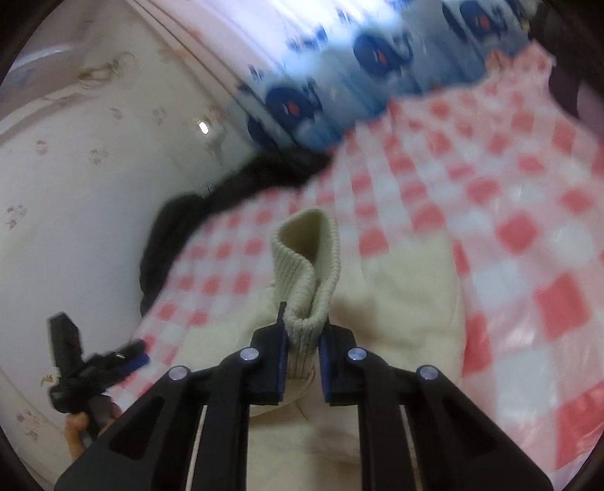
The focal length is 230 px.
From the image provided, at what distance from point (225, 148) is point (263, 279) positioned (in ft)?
2.586

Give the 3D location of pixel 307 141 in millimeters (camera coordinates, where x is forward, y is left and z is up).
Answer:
(859, -21, 453)

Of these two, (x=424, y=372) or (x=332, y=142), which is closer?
(x=424, y=372)

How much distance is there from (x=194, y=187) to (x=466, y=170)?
1254 mm

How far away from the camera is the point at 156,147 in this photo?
100.8 centimetres

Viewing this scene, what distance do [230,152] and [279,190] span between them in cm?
44.7

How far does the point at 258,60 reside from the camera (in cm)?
66.2

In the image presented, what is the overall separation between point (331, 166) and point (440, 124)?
0.385 meters

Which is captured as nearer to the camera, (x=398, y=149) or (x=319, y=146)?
(x=398, y=149)

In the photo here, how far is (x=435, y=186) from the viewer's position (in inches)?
14.89

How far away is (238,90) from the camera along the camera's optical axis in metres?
0.744

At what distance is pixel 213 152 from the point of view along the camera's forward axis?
1.029m

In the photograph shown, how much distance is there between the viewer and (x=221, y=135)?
96.7cm

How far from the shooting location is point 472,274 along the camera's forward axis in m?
0.209

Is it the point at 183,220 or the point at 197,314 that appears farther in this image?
the point at 183,220

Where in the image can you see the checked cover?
(510, 189)

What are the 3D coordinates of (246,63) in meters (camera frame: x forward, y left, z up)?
(0.669, 0.220, 0.747)

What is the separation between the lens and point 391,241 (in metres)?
0.363
